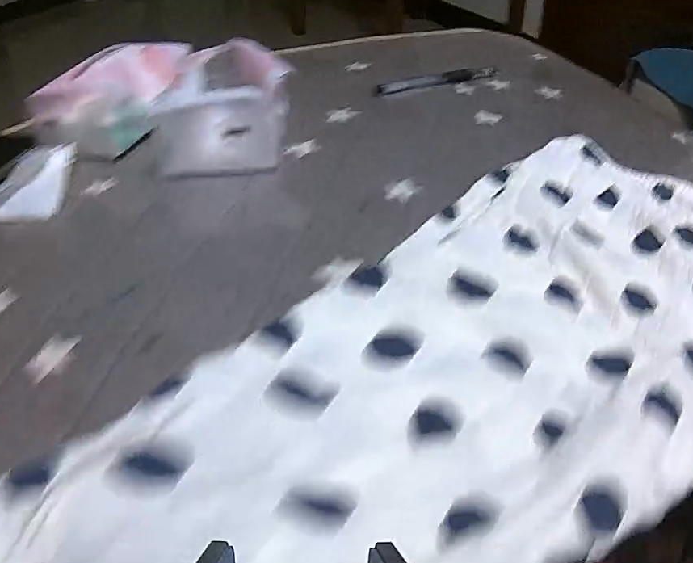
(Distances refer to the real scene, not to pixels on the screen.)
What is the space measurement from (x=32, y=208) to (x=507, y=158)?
346 mm

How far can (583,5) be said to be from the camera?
221.7 centimetres

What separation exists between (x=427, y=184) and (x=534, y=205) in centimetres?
7.6

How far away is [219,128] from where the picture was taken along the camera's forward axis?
39.1cm

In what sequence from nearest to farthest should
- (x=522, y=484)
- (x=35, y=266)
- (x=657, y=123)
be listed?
(x=522, y=484)
(x=35, y=266)
(x=657, y=123)

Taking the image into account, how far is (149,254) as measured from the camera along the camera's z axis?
0.341 meters

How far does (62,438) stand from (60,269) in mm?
128

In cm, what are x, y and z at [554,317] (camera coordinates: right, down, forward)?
(10.8, 1.5, 29.9)

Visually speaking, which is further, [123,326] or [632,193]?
[632,193]

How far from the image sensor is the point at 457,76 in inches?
22.05

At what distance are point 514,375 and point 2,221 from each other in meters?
0.347

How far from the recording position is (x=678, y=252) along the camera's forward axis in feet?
1.143

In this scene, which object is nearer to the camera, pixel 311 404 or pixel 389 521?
pixel 389 521

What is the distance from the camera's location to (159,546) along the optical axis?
0.507ft

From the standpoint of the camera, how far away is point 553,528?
0.199 meters

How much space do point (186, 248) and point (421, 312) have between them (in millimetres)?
145

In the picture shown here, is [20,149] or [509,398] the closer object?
[509,398]

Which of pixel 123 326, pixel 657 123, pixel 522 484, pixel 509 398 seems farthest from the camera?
pixel 657 123

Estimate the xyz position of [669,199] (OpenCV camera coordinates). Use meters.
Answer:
(0.225, -0.068, 0.377)

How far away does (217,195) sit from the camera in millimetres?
388

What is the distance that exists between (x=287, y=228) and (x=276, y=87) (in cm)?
10.6

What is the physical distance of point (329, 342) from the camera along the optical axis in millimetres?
268

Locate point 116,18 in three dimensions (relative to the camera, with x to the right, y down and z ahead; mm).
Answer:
(-1335, -1685, 3258)
